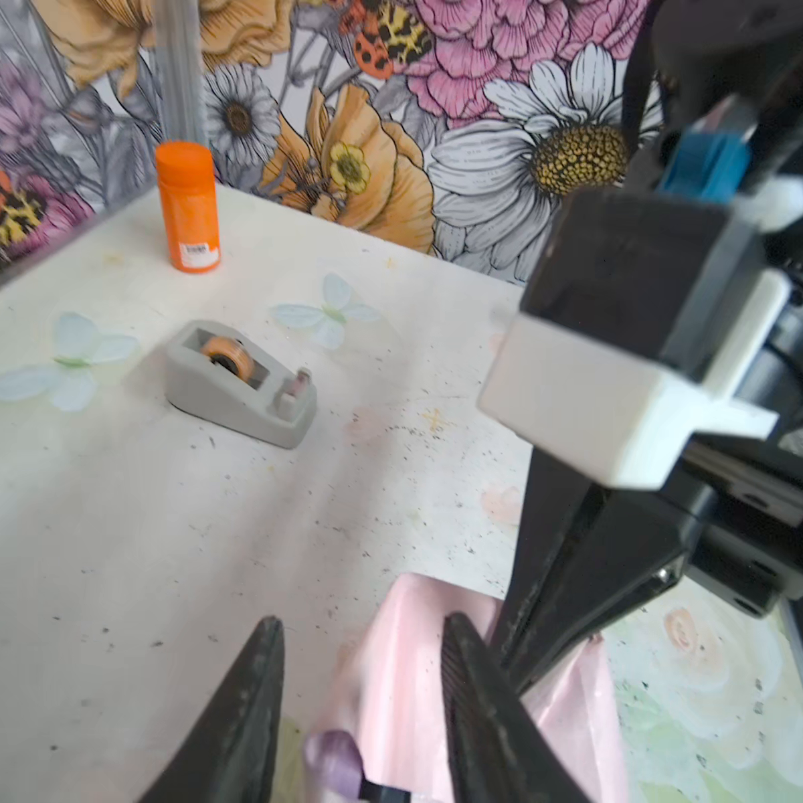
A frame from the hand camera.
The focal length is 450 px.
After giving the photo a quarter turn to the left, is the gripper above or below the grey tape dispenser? above
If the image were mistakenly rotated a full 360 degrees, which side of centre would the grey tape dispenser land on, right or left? left
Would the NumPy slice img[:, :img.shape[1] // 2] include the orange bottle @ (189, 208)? yes
